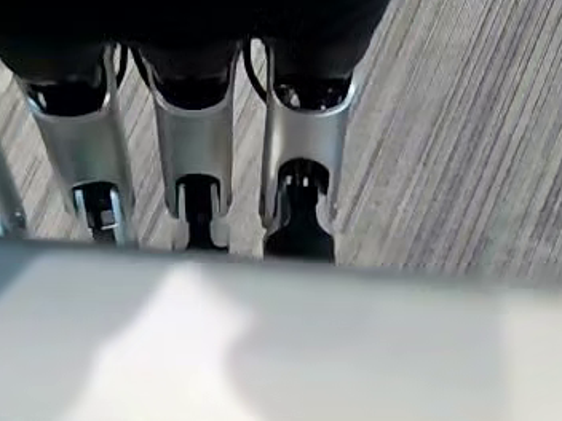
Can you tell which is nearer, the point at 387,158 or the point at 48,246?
the point at 48,246

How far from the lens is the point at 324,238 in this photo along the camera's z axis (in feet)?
0.43

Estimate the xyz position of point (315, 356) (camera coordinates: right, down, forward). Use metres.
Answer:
(0.005, 0.020, 0.068)

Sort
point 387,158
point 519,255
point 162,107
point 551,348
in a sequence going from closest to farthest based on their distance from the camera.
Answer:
point 551,348
point 162,107
point 519,255
point 387,158

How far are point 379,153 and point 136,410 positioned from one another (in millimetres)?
562

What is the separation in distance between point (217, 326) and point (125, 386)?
0.02 meters

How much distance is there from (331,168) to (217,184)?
0.111 ft

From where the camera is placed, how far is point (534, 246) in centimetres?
53.8

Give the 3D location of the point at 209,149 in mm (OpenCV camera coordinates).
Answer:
(-19, -16, 133)

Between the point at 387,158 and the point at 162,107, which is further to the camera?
the point at 387,158

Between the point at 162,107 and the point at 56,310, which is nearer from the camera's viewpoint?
the point at 56,310

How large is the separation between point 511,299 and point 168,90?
86mm

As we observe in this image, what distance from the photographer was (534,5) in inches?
22.97

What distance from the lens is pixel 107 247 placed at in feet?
0.26

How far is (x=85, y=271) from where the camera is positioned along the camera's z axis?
0.08 meters

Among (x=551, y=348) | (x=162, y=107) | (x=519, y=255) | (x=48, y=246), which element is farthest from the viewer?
(x=519, y=255)

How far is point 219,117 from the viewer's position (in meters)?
0.13

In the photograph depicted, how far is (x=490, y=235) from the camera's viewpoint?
21.82 inches

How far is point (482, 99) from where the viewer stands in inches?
22.87

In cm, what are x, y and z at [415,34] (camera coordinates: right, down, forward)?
(16.5, -21.6, 61.9)

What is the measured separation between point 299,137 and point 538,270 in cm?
50.0

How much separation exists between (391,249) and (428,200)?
7.1cm

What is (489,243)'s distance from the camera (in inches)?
21.79
